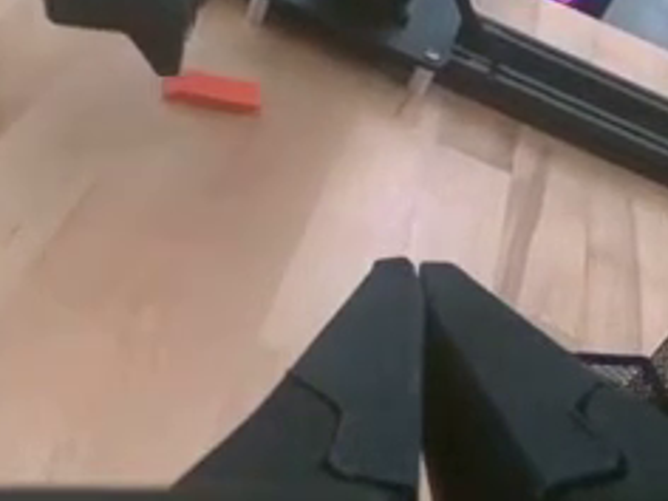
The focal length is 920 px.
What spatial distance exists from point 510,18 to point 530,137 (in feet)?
0.460

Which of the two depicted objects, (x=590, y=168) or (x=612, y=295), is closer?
(x=612, y=295)

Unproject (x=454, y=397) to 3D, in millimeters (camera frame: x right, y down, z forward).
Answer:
(11, 13, 87)

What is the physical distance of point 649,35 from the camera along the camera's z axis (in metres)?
2.889

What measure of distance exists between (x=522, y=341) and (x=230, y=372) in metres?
0.283

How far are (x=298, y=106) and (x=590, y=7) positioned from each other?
2248mm

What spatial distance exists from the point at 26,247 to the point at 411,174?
0.207 m

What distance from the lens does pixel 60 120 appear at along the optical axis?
0.426m

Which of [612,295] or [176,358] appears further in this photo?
[612,295]

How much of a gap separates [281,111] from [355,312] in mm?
405

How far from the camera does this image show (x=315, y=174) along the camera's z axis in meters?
0.462

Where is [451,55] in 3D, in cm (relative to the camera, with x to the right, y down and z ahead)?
(7.1, -11.9, 55.4)

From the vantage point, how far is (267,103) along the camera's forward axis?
48.9cm

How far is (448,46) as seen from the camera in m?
0.546

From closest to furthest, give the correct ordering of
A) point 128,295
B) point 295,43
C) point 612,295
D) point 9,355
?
point 9,355
point 128,295
point 612,295
point 295,43

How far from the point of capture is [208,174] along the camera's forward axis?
1.427 feet

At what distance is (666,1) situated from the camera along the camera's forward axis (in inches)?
123.40

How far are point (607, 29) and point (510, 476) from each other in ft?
2.220

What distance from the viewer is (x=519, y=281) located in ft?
1.496

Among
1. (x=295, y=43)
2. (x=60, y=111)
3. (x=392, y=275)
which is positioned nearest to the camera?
(x=392, y=275)

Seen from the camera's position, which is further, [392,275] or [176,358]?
[176,358]

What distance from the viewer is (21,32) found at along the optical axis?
46.2 cm

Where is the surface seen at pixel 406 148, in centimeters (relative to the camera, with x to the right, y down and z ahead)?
(3.9, -5.6, 50.1)
